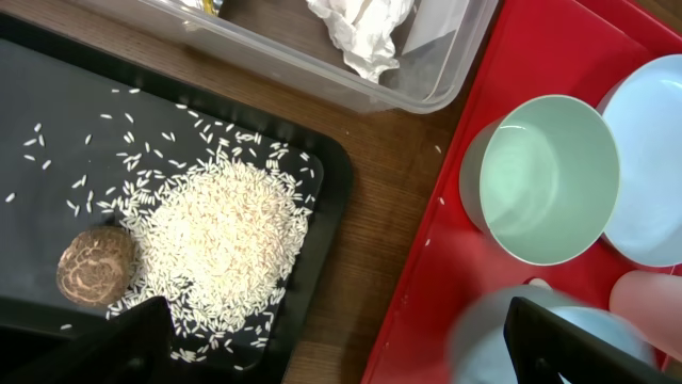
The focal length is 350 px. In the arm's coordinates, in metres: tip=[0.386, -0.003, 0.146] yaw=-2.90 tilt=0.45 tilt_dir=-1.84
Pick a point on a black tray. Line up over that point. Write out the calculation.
Black tray: at (36, 309)
Spot straight below the gripper: (290, 225)
Offset right in the image ≈ -0.156 m
Offset up in the image ≈ -0.049 m
Image right, in the arm's axes = (cos(yaw), sin(yaw)) = (cos(-2.90), sin(-2.90)) = (-0.971, -0.239)
Image up, in the arm's axes = (-sin(yaw), cos(yaw)) = (0.239, -0.971)
Move = offset right × image right + offset up × image up = -0.156 × (-0.971, -0.239) + (-0.049) × (0.239, -0.971) = (0.140, 0.085) m
Target = tip + move = (0.386, -0.003) + (0.140, 0.085) = (0.526, 0.082) m
Length of the move = √(0.140² + 0.085²) = 0.164 m
Lined up before the move (within 0.02 m)? 0.164 ≥ 0.02, so no
